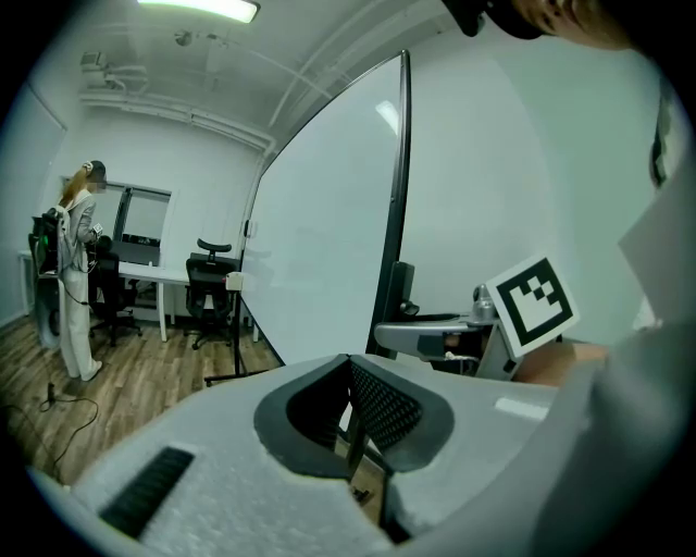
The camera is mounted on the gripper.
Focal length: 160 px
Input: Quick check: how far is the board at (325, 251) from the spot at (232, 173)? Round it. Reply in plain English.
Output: Measured point to point, the board at (325, 251) and the spot at (232, 173) are 2.8 metres apart.
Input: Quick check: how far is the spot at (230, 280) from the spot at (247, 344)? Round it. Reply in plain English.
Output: Measured point to point, the spot at (230, 280) and the spot at (247, 344) are 1.3 metres apart.
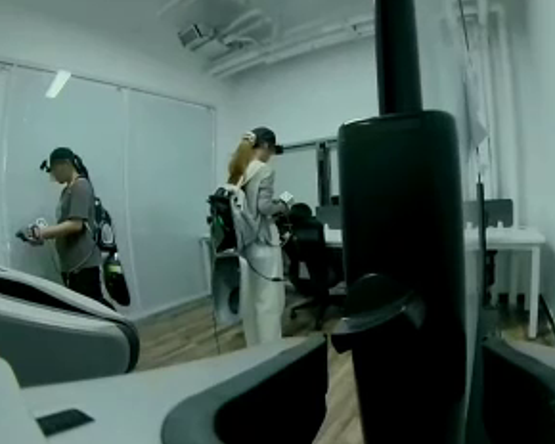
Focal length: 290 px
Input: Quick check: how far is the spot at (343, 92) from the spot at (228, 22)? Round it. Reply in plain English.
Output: Measured point to point, the spot at (343, 92) and the spot at (228, 22) are 1.9 metres apart.
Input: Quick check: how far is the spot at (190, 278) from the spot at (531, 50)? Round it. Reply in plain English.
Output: Measured point to point, the spot at (190, 278) and the spot at (531, 50) are 4.3 metres apart.
